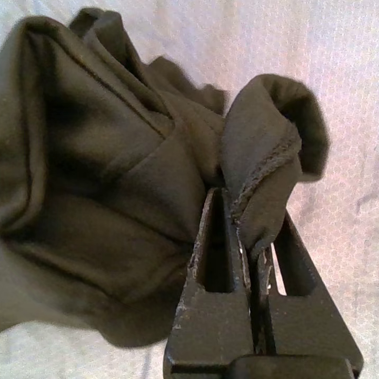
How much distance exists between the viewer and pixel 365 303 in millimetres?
300

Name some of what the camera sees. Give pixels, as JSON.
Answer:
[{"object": "garment", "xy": [84, 184]}]

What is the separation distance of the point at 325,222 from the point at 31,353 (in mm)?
289

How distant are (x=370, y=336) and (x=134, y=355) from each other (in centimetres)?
21.4

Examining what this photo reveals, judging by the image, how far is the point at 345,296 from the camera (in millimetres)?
301

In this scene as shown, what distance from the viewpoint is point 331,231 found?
30.7 centimetres

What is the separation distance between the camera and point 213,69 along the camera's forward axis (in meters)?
0.323

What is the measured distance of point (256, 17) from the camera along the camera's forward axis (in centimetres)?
31.9

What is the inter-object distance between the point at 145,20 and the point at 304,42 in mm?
154

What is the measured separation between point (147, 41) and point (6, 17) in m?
0.143

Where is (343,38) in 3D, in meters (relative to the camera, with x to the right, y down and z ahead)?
(0.144, -0.143, 0.310)

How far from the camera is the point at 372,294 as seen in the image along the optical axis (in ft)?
0.985

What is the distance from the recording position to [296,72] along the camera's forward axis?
0.315 meters

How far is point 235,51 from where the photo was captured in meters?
0.321

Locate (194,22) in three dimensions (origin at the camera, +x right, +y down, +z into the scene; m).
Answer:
(0.005, -0.159, 0.325)
